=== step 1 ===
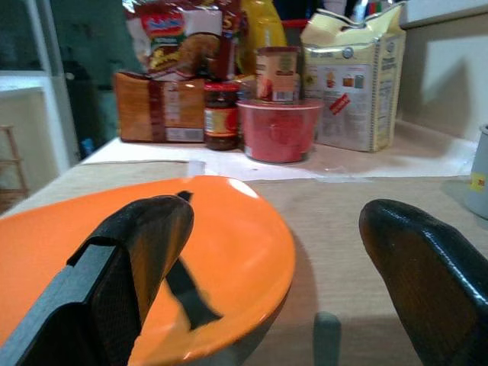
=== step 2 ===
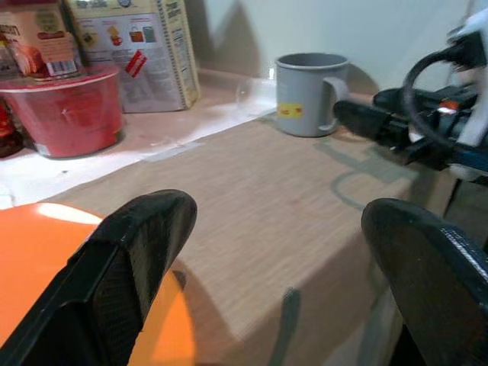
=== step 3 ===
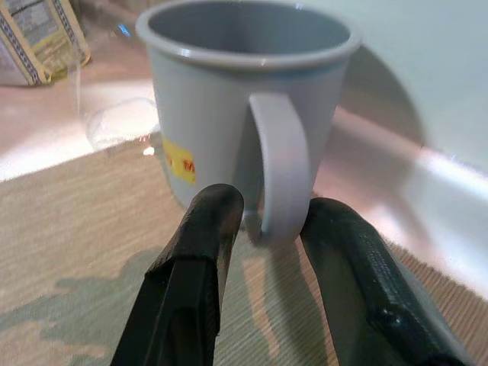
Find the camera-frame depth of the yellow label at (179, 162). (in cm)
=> 12.3 centimeters
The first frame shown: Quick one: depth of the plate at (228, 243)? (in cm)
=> 22.8 centimeters
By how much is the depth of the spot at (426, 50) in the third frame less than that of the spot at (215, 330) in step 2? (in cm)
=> 3.4 centimeters
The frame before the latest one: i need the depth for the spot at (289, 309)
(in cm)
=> 17.6 centimeters
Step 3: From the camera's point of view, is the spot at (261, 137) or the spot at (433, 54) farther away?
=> the spot at (433, 54)
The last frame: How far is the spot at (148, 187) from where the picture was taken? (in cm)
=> 16.1 centimeters
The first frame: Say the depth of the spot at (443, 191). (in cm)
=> 34.7 centimeters
